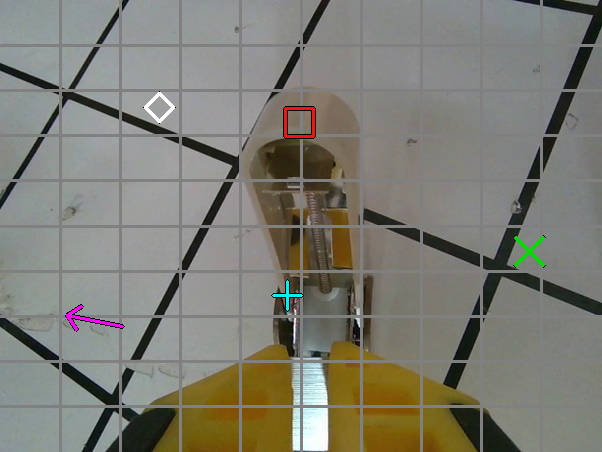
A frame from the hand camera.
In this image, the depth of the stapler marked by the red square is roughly 0.061 m.
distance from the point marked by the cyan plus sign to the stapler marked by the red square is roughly 0.052 m
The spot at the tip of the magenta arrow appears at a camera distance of 0.147 m.
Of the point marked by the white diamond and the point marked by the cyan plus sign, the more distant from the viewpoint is the point marked by the white diamond.
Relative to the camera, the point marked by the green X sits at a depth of 0.117 m.
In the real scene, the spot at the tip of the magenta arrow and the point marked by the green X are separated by 0.170 m, point to point.
